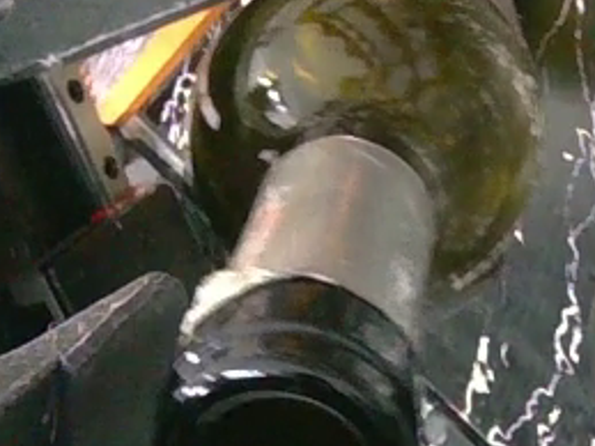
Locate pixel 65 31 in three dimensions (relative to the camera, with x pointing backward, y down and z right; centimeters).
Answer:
(-18.4, -3.5, -4.1)

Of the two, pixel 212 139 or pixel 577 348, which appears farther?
pixel 577 348

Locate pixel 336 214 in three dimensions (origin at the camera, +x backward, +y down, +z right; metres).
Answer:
(-0.145, -0.001, 0.006)

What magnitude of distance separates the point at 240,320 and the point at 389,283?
2.5 cm

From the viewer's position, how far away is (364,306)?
125mm

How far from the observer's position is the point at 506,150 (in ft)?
0.632

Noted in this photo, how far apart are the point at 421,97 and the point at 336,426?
88 mm

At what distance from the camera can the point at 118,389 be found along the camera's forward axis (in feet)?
0.404

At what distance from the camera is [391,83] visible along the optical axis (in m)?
0.184

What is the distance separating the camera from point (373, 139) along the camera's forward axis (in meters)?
0.181

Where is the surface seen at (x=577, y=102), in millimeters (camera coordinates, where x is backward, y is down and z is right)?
(-344, -43, 100)

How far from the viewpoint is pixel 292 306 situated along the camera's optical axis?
12.0 cm

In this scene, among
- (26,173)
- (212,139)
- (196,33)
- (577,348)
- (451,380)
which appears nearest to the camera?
(212,139)

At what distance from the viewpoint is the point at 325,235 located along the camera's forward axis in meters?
0.139

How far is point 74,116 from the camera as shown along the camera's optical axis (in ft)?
0.787

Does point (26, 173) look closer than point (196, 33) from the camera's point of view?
Yes

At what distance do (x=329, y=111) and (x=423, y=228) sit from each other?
35 millimetres

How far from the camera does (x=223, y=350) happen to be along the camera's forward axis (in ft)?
0.378

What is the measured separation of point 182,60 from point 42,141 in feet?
1.179

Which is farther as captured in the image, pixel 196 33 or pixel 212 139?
pixel 196 33

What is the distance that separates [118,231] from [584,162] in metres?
0.182

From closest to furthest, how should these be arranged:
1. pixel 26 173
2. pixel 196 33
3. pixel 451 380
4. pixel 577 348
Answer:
pixel 26 173, pixel 577 348, pixel 451 380, pixel 196 33

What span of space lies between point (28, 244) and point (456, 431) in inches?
10.83
